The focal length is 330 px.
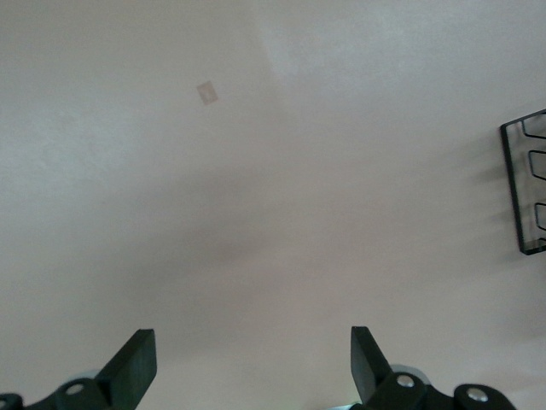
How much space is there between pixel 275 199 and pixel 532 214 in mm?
422

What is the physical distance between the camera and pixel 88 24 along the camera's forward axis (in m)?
0.472

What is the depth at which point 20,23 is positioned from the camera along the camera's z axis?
0.474 meters

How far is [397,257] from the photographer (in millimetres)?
563

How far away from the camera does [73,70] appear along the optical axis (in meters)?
0.490

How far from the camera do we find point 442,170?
52.0 cm

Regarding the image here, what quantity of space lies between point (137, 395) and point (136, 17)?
1.656 feet

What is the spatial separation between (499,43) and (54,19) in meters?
0.638

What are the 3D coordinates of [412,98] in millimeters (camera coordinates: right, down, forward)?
(204, -164, 490)

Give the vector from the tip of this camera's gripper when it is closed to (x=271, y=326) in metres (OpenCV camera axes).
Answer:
(0.003, 0.155, 0.443)

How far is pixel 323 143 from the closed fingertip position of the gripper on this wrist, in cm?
39.3

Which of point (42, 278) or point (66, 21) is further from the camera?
point (42, 278)

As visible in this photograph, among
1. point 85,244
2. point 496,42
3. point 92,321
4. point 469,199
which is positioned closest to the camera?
point 496,42

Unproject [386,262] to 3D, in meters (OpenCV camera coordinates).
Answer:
(0.191, 0.092, 0.566)

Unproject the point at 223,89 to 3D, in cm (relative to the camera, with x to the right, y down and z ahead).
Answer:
(-7.9, -17.8, 49.3)

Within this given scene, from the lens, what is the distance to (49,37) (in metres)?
0.478

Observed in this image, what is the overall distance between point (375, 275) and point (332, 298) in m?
0.087

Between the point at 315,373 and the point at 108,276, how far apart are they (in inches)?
16.77

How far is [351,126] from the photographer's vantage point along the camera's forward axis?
0.504m

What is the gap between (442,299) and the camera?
583 mm

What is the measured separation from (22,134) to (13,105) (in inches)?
1.73

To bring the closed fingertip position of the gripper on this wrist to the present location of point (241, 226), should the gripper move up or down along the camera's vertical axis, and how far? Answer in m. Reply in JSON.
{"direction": "up", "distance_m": 0.032}

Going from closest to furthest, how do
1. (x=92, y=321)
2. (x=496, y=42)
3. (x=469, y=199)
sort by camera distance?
(x=496, y=42) < (x=469, y=199) < (x=92, y=321)

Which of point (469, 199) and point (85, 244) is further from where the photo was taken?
point (85, 244)

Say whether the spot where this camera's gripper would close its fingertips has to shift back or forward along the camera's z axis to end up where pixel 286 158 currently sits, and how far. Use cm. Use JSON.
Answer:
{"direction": "forward", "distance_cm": 35.6}

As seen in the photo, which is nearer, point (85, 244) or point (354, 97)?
point (354, 97)

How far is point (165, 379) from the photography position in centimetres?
64.8
